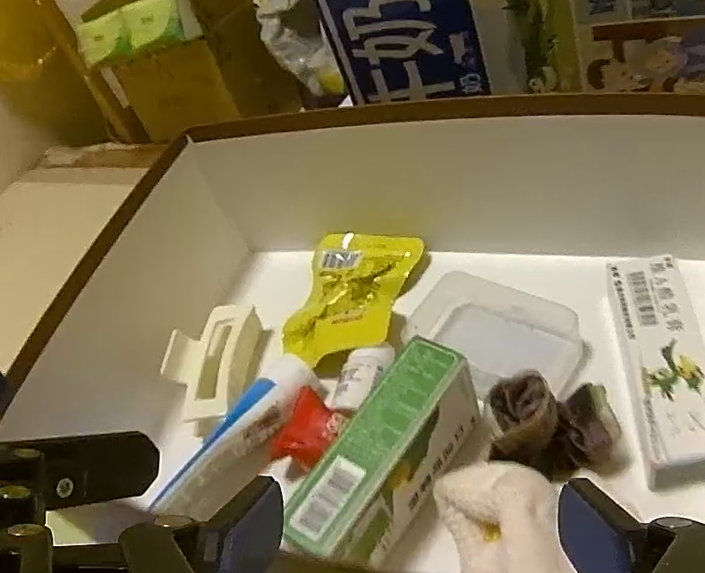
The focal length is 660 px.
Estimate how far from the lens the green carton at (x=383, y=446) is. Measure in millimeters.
287 millimeters

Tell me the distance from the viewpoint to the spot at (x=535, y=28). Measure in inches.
14.8 inches

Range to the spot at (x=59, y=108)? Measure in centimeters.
152.0 centimeters

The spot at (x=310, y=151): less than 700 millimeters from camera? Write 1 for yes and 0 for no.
1

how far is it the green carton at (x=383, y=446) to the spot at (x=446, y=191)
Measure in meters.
0.173 meters

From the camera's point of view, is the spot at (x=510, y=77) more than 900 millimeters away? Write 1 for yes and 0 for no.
0

